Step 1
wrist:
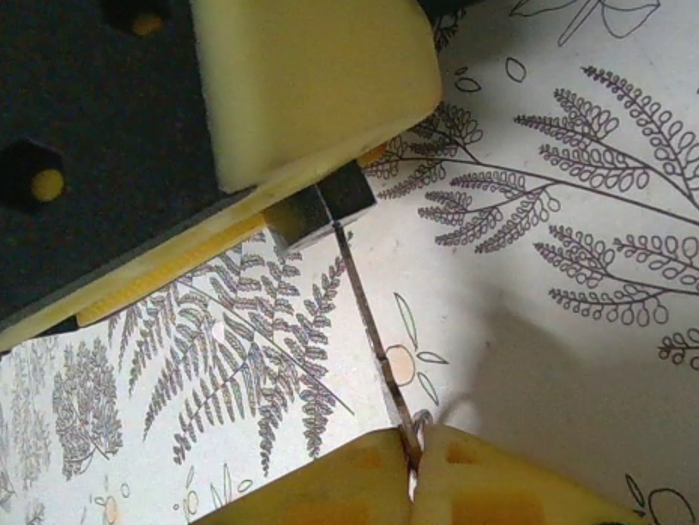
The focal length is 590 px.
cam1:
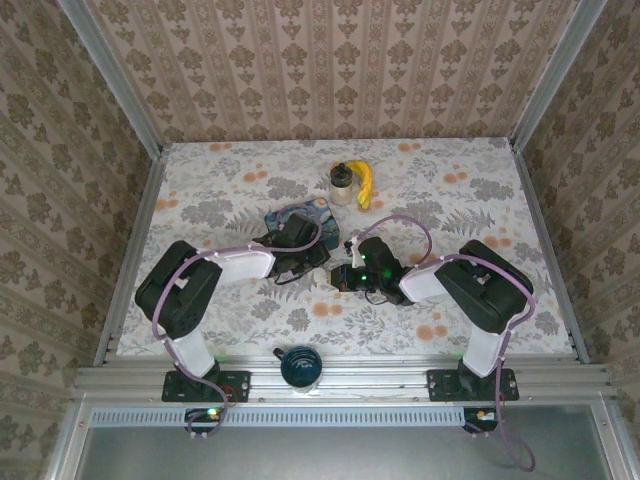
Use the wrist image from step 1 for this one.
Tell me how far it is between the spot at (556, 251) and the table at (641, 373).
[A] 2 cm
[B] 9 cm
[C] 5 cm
A
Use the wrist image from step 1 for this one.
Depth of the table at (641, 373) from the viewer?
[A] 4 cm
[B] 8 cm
B
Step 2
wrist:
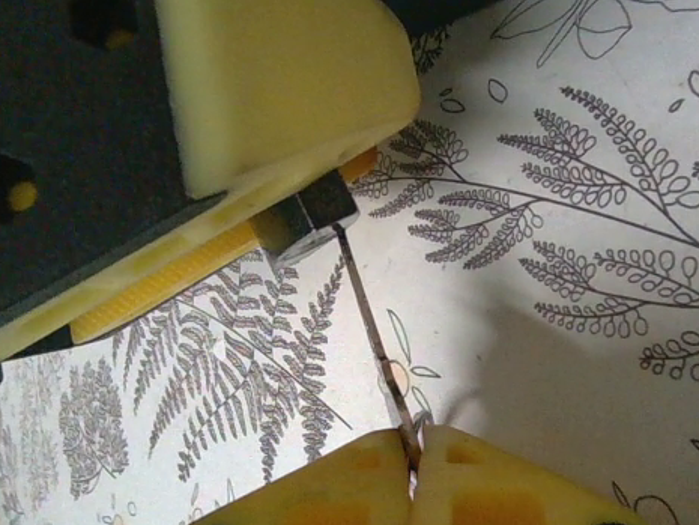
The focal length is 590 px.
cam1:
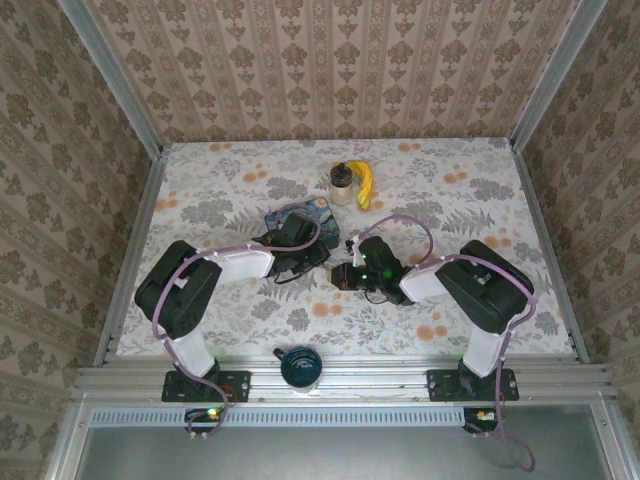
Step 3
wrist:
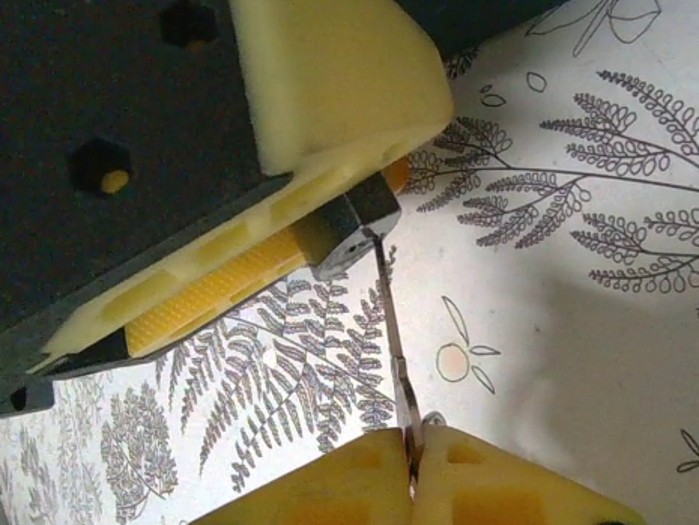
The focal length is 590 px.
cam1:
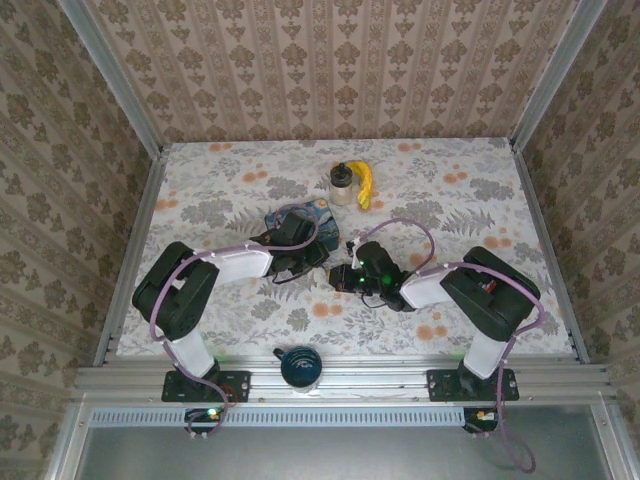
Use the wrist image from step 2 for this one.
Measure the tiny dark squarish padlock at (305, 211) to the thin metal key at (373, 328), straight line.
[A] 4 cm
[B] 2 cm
A
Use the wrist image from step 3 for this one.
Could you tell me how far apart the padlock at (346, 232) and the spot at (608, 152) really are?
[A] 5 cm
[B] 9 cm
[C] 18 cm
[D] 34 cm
A
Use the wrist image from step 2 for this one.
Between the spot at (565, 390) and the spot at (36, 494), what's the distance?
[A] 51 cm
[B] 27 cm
B
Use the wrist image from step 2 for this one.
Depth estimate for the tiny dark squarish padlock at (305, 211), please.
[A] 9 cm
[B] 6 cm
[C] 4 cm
A
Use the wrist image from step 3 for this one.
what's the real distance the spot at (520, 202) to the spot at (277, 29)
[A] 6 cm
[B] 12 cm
A
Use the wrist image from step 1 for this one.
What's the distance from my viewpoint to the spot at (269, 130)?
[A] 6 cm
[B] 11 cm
A
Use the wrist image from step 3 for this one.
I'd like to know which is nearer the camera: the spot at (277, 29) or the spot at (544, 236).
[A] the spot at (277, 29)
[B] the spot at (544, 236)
A
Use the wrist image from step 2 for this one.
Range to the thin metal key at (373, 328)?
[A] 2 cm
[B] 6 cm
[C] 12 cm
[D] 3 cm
C
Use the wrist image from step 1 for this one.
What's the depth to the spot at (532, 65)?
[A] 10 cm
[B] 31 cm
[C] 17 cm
A
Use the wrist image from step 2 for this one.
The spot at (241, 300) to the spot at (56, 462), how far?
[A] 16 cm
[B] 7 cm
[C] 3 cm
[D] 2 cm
A
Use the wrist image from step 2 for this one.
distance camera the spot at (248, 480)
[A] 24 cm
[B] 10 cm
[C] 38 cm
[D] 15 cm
D
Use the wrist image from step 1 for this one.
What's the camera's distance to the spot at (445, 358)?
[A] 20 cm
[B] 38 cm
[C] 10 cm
C
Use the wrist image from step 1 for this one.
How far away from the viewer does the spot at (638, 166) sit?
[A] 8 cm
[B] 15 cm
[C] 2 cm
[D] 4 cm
A
